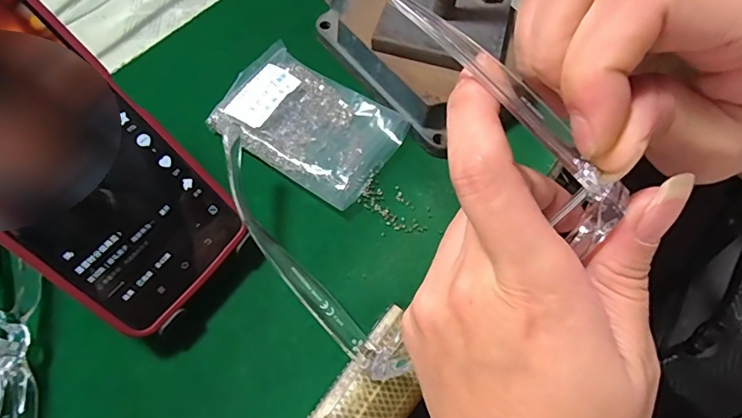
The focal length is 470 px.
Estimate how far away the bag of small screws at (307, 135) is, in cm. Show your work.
Opposite edges: (238, 74), (383, 166)
Physical span: about 11.1 cm
Span in pixels = sqrt((383 - 238)^2 + (166 - 74)^2) = 172 px
Distance from the camera = focal length * physical span / span in pixels = 470 * 11.1 / 172 = 30.3 cm
